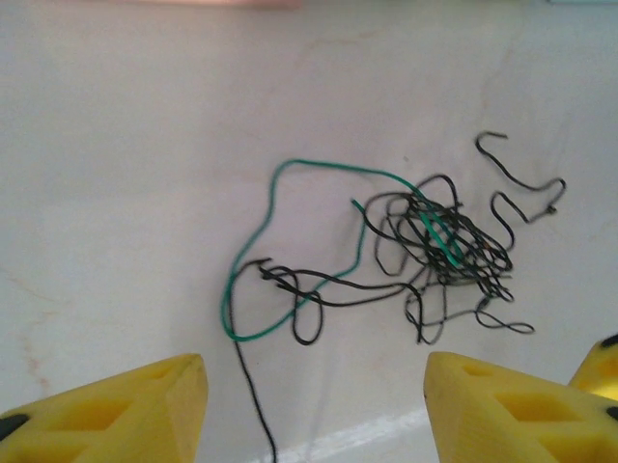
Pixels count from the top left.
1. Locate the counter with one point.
(116, 145)
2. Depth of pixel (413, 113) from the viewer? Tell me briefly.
I'd say 304 mm.
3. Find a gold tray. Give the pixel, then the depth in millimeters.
I don't see the gold tray anywhere in the frame.
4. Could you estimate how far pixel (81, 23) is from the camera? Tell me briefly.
I'd estimate 250 mm.
